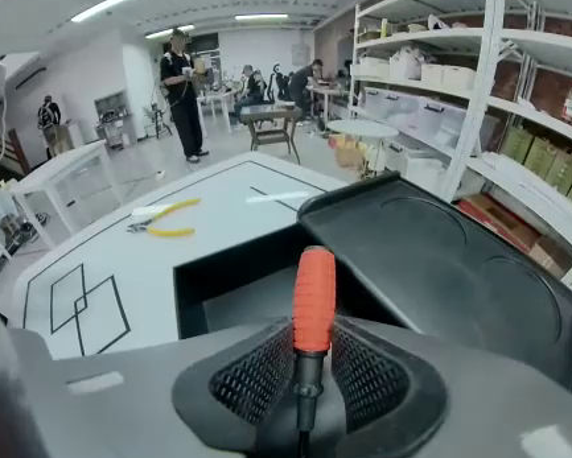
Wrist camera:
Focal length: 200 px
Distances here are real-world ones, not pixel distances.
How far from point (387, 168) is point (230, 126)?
341 cm

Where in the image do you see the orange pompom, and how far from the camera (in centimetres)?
I don't see an orange pompom.

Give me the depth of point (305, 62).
513 cm

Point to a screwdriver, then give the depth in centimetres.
(313, 300), 10 cm

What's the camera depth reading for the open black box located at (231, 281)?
19 cm

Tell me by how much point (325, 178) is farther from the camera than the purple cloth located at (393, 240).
There isn't a purple cloth in this view.

